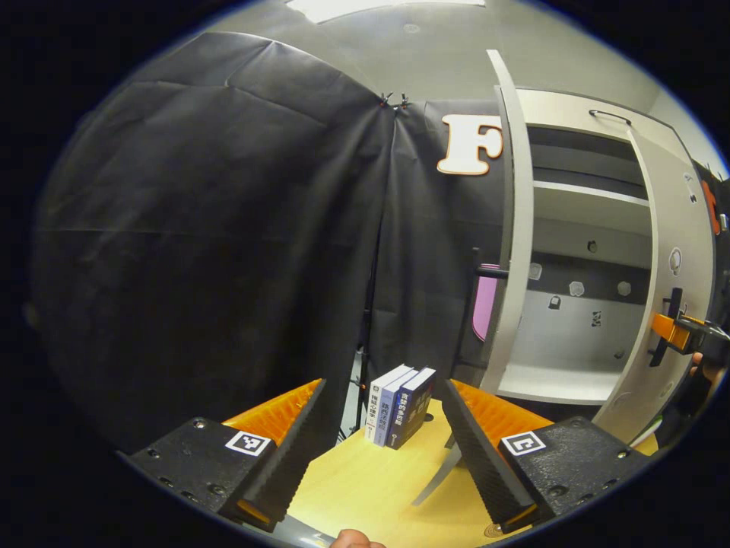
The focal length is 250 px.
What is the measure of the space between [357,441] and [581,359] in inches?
28.12

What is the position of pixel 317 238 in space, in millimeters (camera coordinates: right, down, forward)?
(-118, -99, 585)

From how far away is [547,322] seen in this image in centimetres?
51.0

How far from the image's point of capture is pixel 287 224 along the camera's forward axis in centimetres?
51.1

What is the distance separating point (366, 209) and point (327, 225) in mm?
170

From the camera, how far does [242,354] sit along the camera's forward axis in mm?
487

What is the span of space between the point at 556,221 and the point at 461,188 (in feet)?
1.035

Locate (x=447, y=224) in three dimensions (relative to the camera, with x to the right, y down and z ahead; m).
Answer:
(0.253, -0.177, 0.708)

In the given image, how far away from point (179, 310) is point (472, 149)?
3.010ft

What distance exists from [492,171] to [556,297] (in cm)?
46.1

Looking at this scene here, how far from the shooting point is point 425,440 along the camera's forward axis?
57.0 cm

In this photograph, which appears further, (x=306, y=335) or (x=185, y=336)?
(x=306, y=335)

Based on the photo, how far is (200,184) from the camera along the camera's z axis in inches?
13.29

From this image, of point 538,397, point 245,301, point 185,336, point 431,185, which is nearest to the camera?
point 538,397

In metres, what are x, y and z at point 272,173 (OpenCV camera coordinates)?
(-0.197, -0.236, 0.446)

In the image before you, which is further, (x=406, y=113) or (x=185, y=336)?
(x=406, y=113)

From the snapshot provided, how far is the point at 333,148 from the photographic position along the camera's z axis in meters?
0.557

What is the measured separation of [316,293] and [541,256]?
2.022 ft

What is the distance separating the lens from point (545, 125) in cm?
28.6

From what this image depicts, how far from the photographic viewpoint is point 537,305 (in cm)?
53.0

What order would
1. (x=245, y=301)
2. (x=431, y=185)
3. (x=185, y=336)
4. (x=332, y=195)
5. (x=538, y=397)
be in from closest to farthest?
1. (x=538, y=397)
2. (x=185, y=336)
3. (x=245, y=301)
4. (x=332, y=195)
5. (x=431, y=185)

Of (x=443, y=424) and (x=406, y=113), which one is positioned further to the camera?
(x=406, y=113)

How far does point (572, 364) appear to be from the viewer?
0.424 meters
